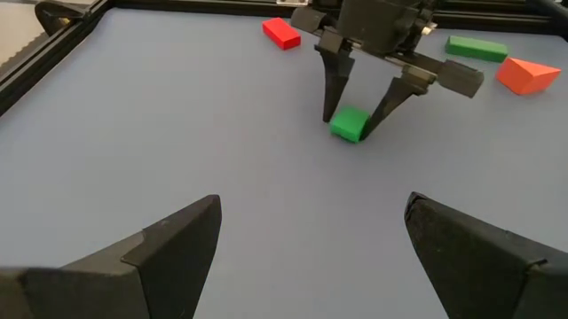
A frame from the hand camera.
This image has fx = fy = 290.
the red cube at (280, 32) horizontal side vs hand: left
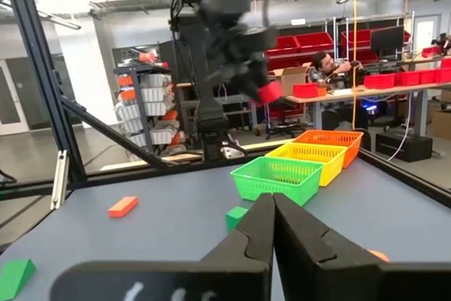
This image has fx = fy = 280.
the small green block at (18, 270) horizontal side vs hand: left
